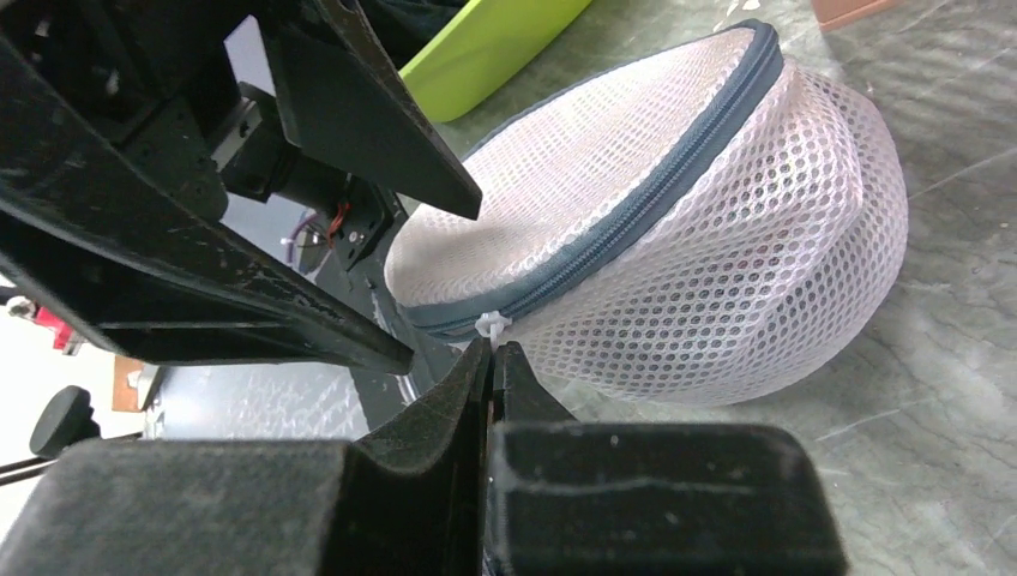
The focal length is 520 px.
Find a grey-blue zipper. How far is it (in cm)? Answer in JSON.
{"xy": [686, 162], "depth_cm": 12.8}
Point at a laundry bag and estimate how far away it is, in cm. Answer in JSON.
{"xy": [679, 252], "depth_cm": 13.5}
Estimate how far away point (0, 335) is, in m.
2.397
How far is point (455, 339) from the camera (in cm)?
15.6
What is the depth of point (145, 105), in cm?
13.1
